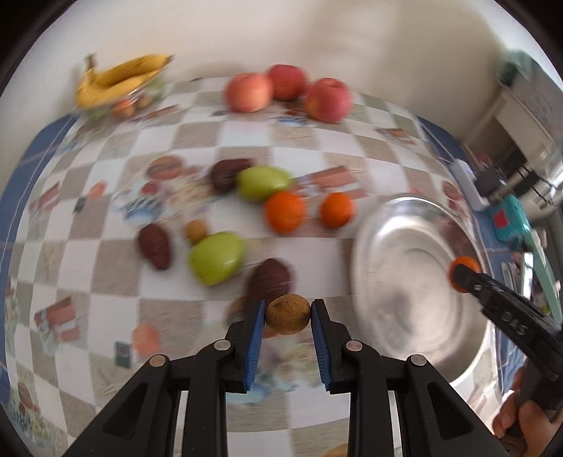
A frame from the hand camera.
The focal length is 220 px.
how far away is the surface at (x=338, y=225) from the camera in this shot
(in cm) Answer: 21.4 centimetres
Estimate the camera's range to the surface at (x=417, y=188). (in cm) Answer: 27.8 centimetres
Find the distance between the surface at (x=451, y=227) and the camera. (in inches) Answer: 9.5 inches
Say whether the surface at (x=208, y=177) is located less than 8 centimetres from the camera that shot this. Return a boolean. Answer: False
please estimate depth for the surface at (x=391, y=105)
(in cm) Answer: 37.7 centimetres
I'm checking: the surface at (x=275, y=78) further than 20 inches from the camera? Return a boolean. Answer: False
